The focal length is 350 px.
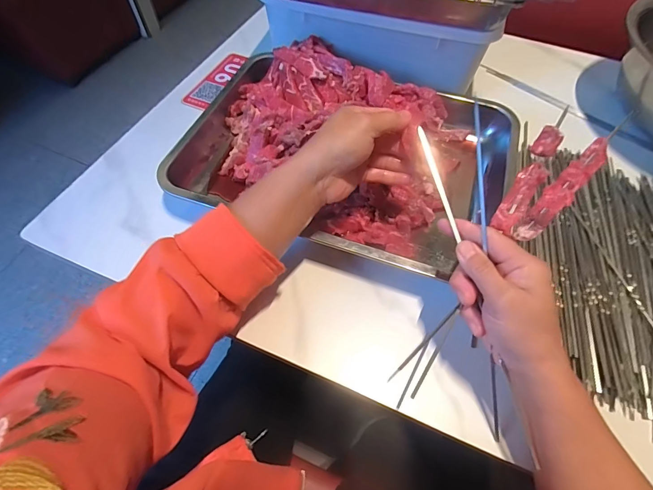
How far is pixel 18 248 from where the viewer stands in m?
1.195

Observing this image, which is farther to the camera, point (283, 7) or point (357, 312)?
point (283, 7)

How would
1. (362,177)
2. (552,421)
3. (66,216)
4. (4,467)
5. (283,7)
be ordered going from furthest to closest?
(283,7) → (66,216) → (362,177) → (552,421) → (4,467)

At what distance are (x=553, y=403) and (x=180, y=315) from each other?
0.947 feet

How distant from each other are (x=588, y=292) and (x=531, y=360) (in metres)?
0.165

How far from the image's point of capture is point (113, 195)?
0.434m

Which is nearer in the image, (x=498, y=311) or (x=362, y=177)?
(x=498, y=311)

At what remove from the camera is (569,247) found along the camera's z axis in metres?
0.398

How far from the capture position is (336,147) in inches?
11.49

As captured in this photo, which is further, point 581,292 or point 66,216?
point 66,216

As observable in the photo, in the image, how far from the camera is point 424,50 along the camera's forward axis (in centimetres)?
51.0

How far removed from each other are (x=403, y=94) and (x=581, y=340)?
359 millimetres

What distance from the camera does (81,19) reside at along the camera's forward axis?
4.802 feet

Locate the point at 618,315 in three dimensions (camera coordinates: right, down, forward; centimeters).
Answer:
(29.6, 7.2, 35.4)

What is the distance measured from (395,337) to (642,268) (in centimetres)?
29.8

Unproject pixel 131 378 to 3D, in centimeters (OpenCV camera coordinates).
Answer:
(-13.5, 9.3, 24.2)

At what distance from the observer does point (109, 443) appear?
0.210 metres

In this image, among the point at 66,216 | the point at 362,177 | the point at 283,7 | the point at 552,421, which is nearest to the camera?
the point at 552,421

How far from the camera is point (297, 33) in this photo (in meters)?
0.509

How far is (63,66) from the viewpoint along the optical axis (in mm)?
1446

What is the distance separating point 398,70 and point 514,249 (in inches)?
15.04

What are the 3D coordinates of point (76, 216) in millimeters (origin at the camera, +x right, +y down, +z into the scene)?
(-301, -34, 421)

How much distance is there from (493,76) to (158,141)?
54.8 cm
